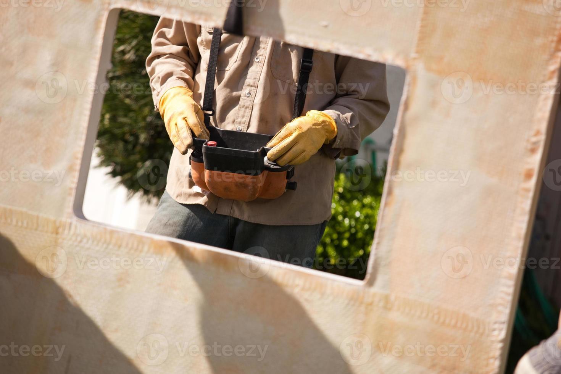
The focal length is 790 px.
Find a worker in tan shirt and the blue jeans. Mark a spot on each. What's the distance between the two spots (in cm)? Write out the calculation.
Worker in tan shirt: at (259, 112), depth ≈ 180.3 cm
Blue jeans: at (237, 233), depth ≈ 182.8 cm
Offset in the image plane ≈ 28.1 cm
Depth offset = 182.8 − 180.3 = 2.5 cm
Total distance = √(offset in the image plane² + depth offset²) = √(28.1² + 2.5²) = 28.2 cm
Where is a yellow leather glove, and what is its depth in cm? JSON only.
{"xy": [302, 138], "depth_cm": 171.6}
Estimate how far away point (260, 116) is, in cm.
180.9
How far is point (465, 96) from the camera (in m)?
1.495
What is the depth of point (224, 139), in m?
1.774
